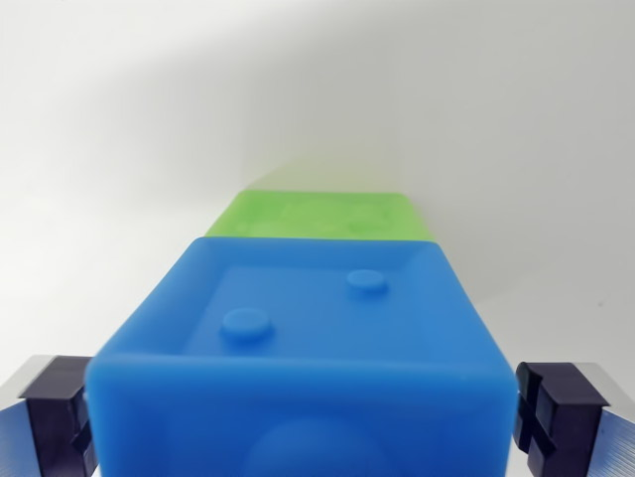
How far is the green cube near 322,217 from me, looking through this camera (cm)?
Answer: 13.5 cm
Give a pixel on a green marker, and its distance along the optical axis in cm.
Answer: not in frame
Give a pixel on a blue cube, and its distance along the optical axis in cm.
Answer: 298,368, 6.4 cm
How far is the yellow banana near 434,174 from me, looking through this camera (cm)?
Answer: no yellow banana visible
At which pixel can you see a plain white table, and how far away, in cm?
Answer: 119,149, 15.9 cm
